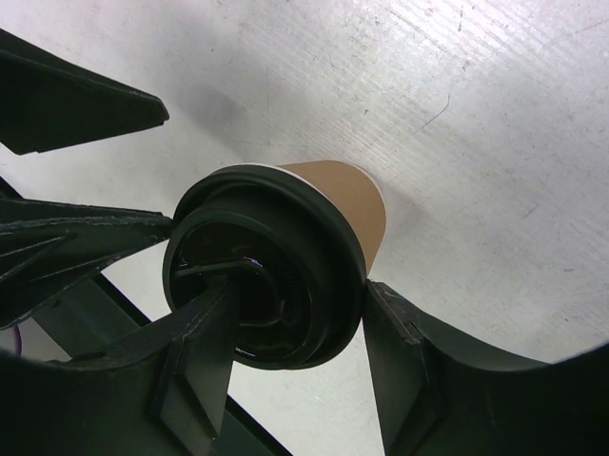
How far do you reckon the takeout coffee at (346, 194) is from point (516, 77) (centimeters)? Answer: 9.5 cm
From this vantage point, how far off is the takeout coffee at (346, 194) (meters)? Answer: 0.172 m
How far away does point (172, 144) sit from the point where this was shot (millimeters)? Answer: 269 mm
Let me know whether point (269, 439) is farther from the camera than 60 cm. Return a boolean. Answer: false
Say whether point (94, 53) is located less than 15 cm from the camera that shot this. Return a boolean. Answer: false
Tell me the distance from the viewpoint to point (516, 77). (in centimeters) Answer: 17.1 cm
